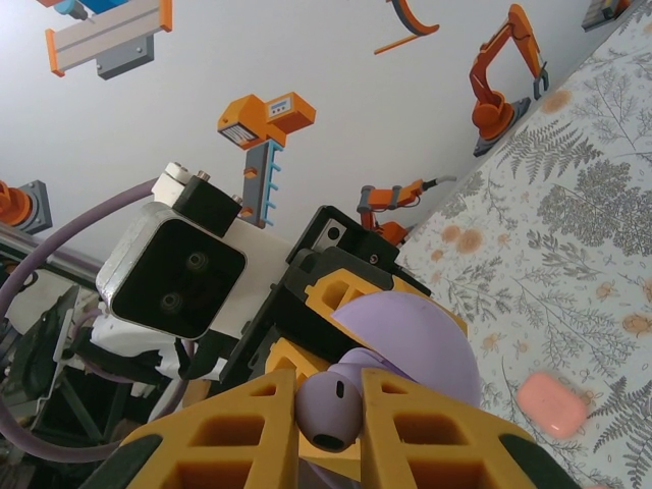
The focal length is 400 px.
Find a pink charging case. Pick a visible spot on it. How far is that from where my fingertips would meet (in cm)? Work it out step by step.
Where the fingertips would meet: at (329, 390), depth ≈ 9.4 cm
Pink charging case: at (544, 397), depth ≈ 37.9 cm
Forward = object depth - fingertip depth = 37.9 - 9.4 = 28.5 cm
Right of the fingertips ≈ 20.7 cm
Down from the fingertips ≈ 11.3 cm
Total distance = sqrt(forward^2 + right^2 + down^2) = sqrt(28.5^2 + 20.7^2 + 11.3^2) = 37.0 cm
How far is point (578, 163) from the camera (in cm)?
50.0
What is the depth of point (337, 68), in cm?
58.9
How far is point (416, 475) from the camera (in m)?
0.059
